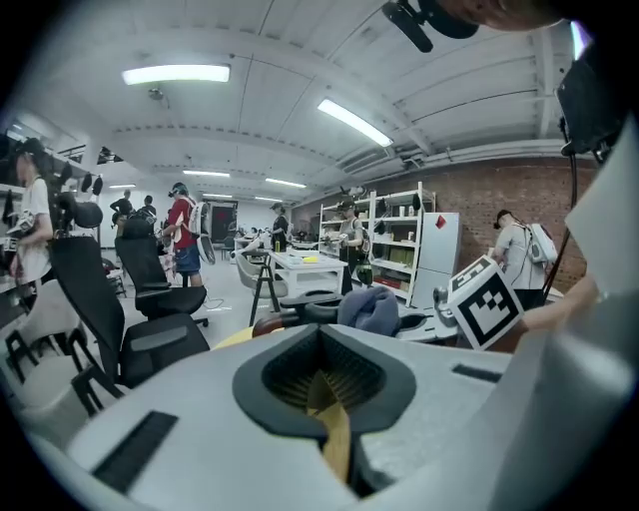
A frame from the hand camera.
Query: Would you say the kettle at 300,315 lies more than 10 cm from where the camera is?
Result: Yep.
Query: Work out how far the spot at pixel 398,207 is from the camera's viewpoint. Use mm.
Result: 2873 mm.
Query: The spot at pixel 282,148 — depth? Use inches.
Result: 107.9 in.
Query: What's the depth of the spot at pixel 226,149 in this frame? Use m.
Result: 2.819 m.
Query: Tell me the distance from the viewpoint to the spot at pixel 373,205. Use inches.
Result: 112.4 in.
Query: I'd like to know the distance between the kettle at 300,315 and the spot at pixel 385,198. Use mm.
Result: 2930 mm.
